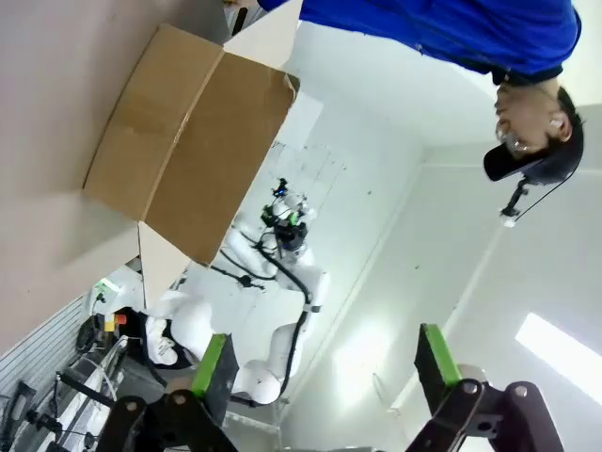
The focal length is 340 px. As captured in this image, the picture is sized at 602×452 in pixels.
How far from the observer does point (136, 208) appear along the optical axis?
386 mm

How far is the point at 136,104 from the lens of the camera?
38.1 centimetres

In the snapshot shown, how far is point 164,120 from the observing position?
0.38 metres

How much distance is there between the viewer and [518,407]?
0.249 feet

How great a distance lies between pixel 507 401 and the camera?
0.269 feet

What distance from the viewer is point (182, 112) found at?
0.37 meters

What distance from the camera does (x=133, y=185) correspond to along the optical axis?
1.268 feet

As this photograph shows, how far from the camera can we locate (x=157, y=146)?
380 millimetres

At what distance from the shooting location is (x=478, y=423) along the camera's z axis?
8.2 centimetres
